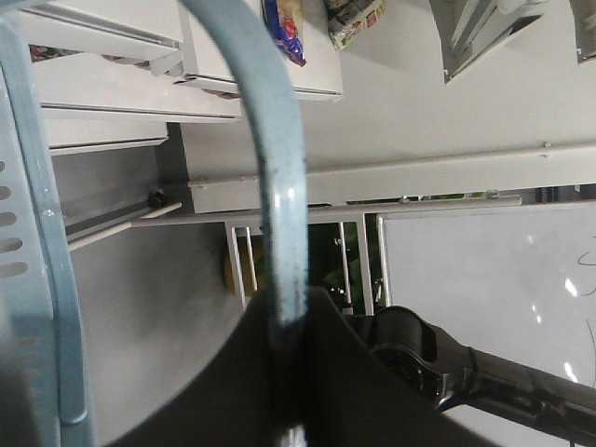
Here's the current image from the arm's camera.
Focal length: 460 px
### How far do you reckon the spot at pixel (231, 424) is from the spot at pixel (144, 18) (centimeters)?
36 cm

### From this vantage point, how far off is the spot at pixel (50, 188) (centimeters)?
27 cm

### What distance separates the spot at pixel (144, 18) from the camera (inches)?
14 in

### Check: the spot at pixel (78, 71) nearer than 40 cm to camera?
no

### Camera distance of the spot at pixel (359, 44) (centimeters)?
139 cm

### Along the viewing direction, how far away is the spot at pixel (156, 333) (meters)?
1.58 m

